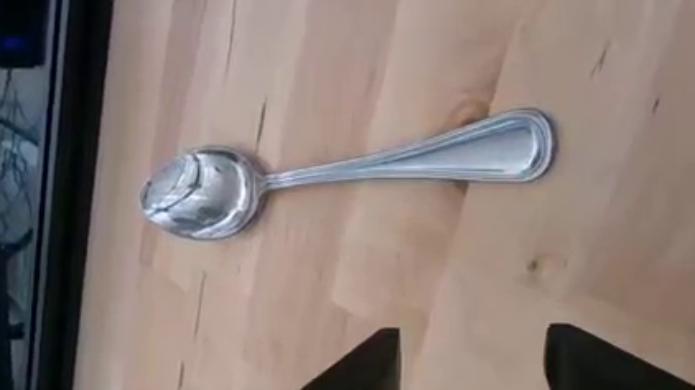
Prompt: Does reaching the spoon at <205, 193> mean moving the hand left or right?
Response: left

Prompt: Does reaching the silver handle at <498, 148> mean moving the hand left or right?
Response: right

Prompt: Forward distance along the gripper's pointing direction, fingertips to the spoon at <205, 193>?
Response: roughly 4.4 inches

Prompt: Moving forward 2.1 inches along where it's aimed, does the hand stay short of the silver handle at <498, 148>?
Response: yes

